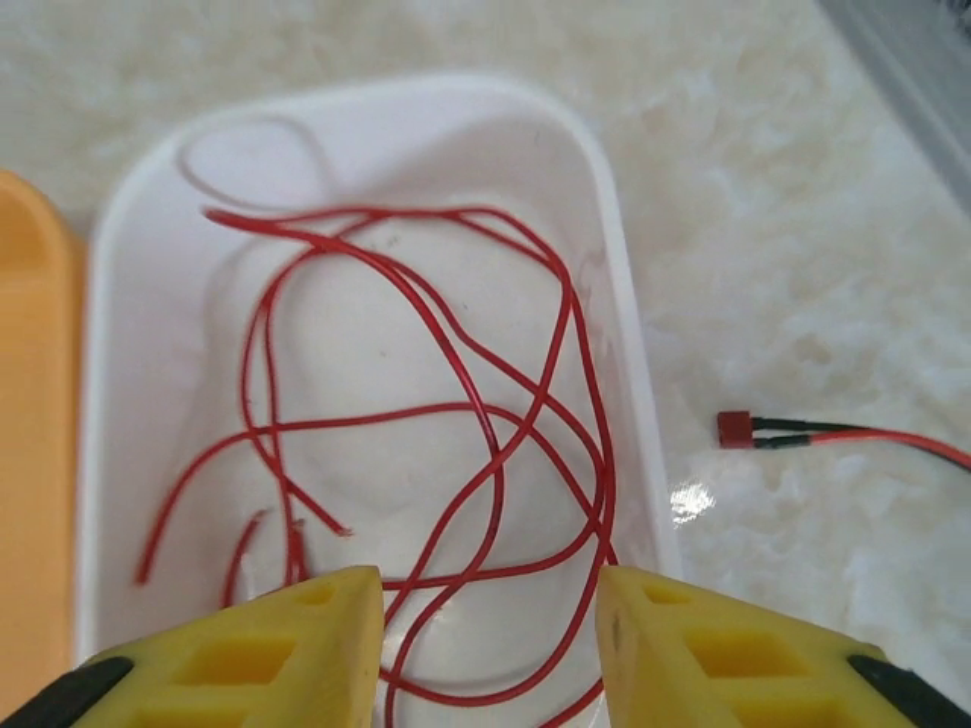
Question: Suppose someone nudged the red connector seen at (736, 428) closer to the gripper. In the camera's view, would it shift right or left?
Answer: Left.

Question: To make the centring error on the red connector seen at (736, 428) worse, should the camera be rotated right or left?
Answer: Left.

